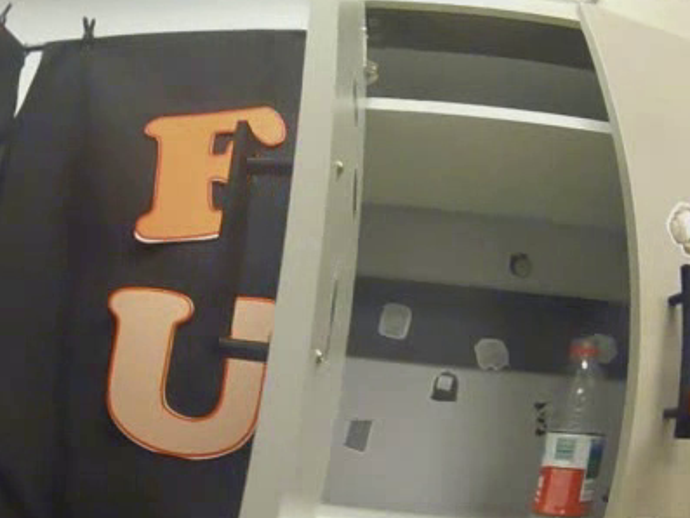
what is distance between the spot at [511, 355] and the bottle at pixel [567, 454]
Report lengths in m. 0.25
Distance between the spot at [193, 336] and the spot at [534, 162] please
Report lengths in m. 0.62
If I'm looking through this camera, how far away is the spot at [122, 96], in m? 1.06
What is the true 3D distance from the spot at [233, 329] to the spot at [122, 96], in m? 0.62
